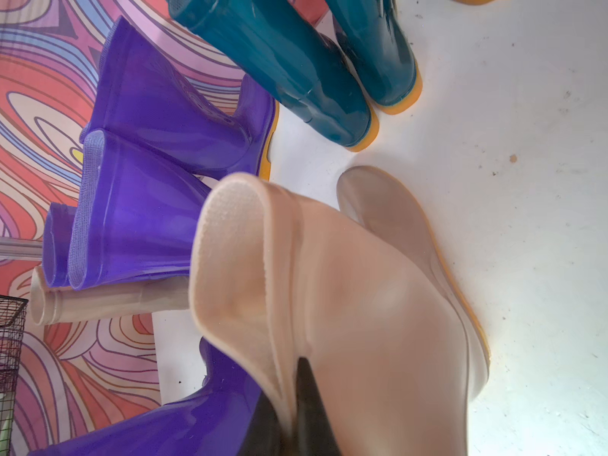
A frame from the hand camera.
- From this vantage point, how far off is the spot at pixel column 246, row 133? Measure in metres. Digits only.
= 0.426
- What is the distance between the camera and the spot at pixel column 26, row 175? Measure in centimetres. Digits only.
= 50.0
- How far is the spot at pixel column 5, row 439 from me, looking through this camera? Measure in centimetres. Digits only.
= 37.1
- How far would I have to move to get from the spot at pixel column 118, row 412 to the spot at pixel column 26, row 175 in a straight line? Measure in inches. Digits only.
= 21.1
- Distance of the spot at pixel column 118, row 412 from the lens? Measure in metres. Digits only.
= 0.587
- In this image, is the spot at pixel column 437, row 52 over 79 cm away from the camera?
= nope
